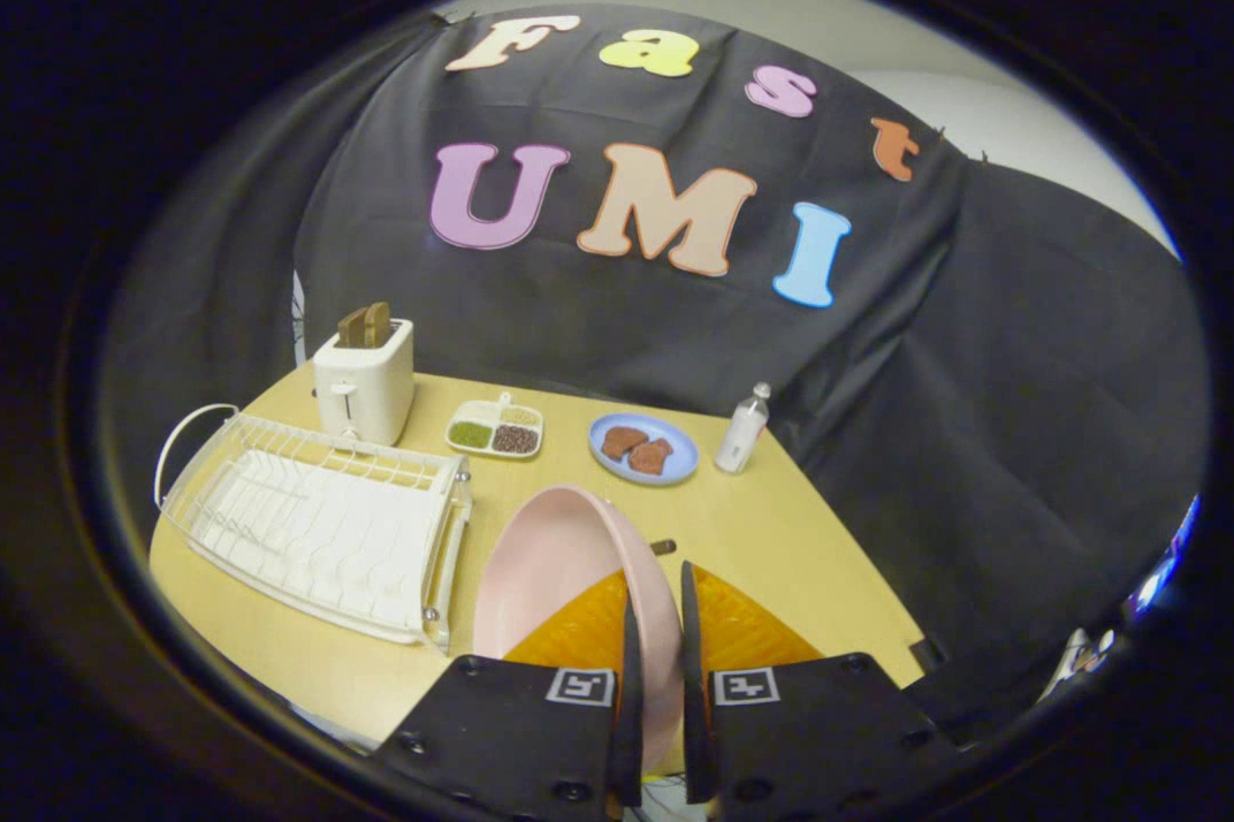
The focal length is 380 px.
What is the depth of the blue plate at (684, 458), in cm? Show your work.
Actual size ≈ 20.5 cm
Opposite edges: (588, 435), (697, 463)
Apparent size = √((697 - 588)² + (463 - 435)²) = 113 px
Distance from the camera = focal length × actual size / apparent size = 380 × 20.5 / 113 = 68.9 cm
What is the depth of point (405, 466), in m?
0.459
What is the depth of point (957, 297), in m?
0.791
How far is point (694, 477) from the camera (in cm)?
66.5
